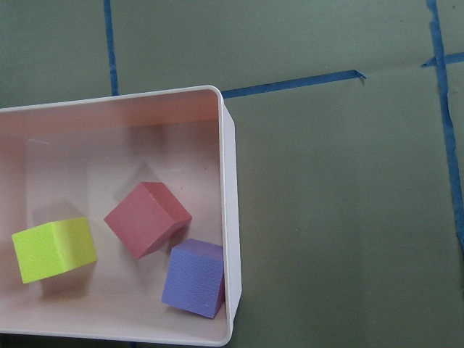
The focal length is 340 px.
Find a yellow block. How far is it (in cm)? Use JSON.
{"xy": [54, 248], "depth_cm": 39.1}
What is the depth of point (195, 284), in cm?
35.5
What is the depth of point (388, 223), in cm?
37.6
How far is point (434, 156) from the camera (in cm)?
36.9
